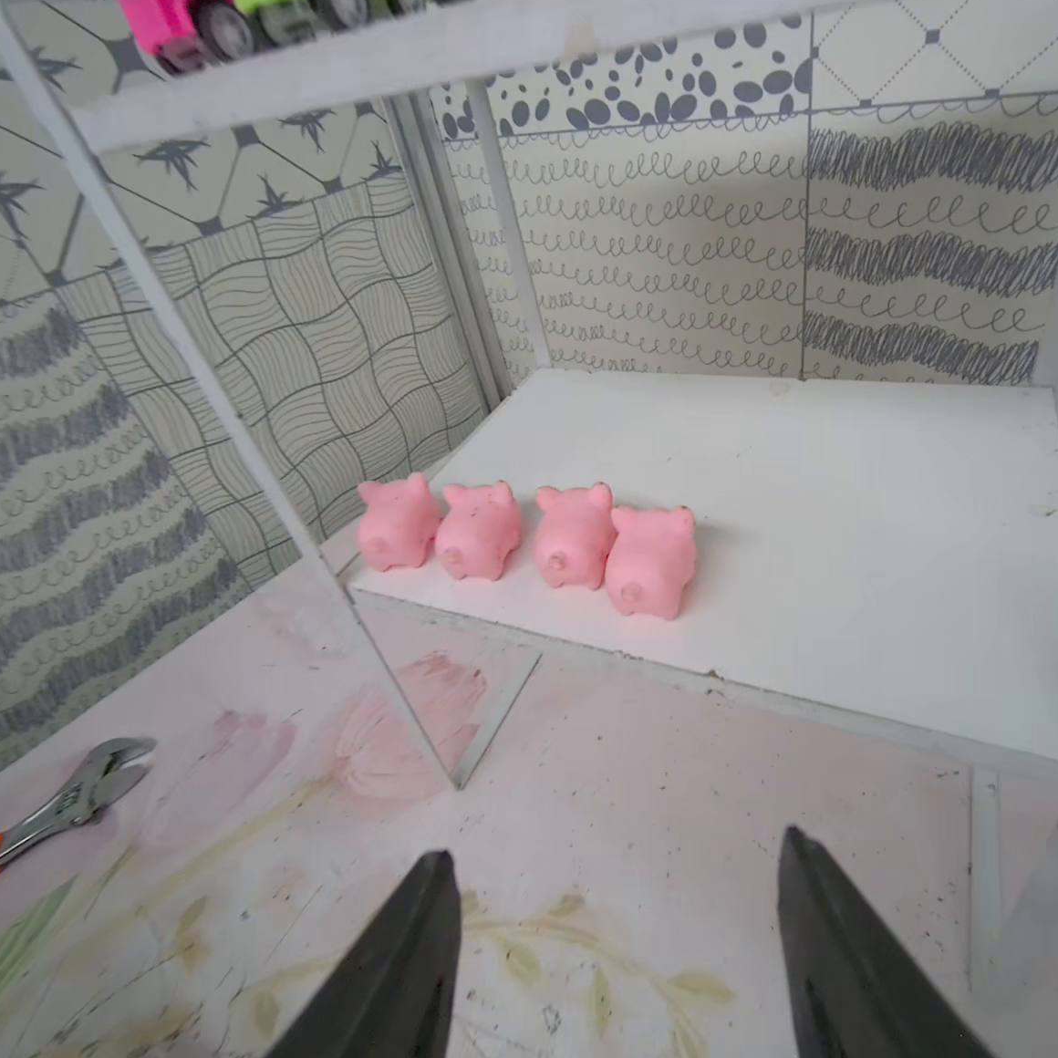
Input: I'm about to grab the pink toy pig at (650, 569). How wide is it?
Output: The width of the pink toy pig at (650, 569) is 3.2 cm.
Input: What's the depth to the pink toy pig at (650, 569)?
Output: The distance from the camera to the pink toy pig at (650, 569) is 21.3 cm.
Input: Which one is less deep in the scene, the thin leg at (984, 903) or the rack at (954, 660)?
Output: Comparing the thin leg at (984, 903) with the rack at (954, 660), the nearer to the camera is the rack.
